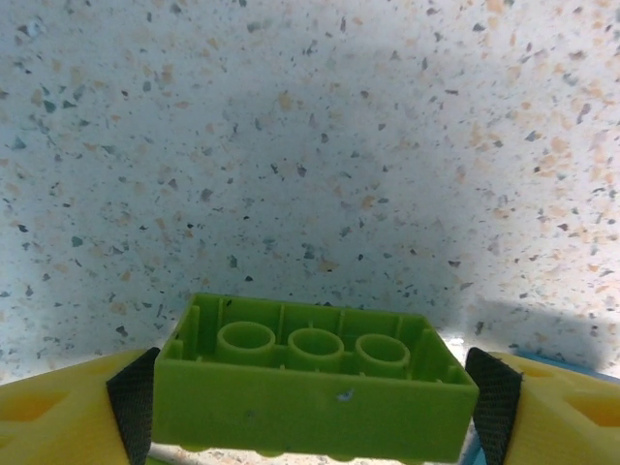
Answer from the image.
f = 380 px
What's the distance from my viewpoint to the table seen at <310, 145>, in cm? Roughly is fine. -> 9 cm
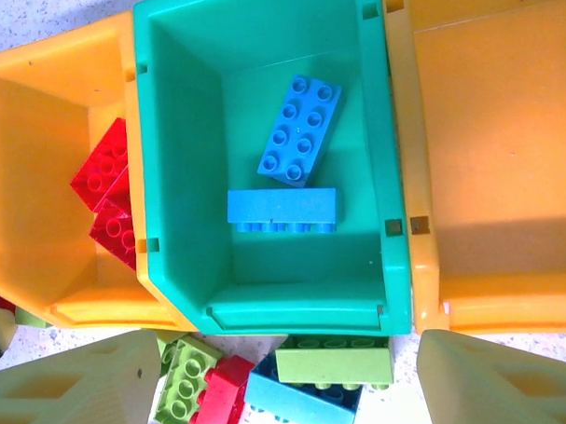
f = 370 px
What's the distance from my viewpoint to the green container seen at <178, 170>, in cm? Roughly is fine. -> 19 cm
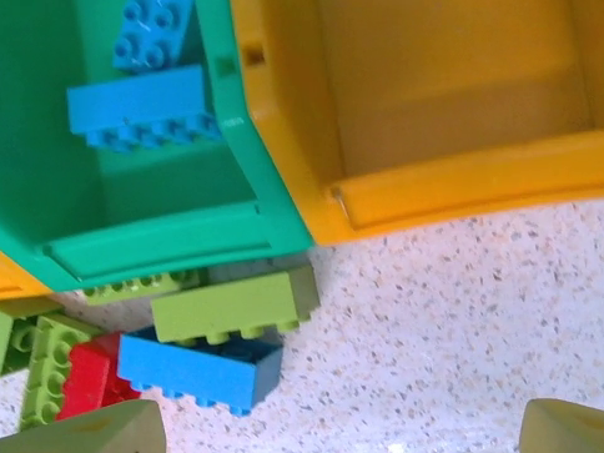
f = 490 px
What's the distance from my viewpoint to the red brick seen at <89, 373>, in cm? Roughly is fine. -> 22 cm
